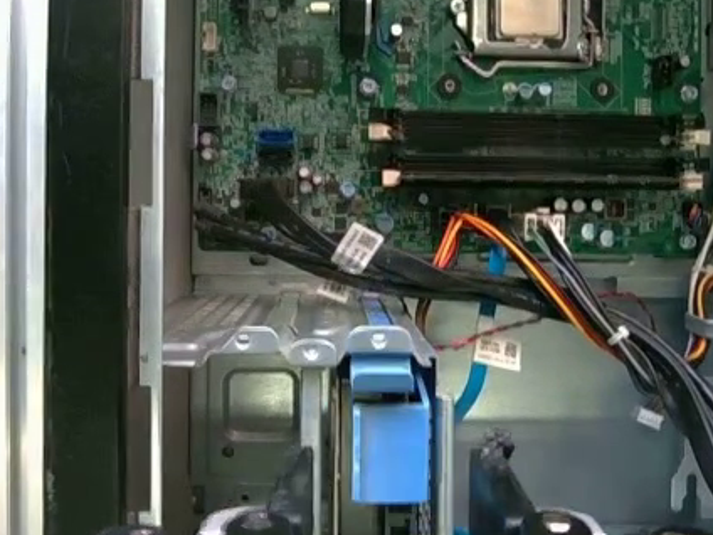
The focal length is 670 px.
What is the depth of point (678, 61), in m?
0.317
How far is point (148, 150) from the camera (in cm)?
16.5
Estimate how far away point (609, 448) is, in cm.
34.3
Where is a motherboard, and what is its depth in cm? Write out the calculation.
Location: (453, 17)
Endpoints: (200, 29), (703, 29)
Size in the image = 703 - 200 = 503 px
Real size ≈ 24.4 cm
Depth = focal length · real size / size in the image = 670 · 24.4 / 503 = 32.5 cm
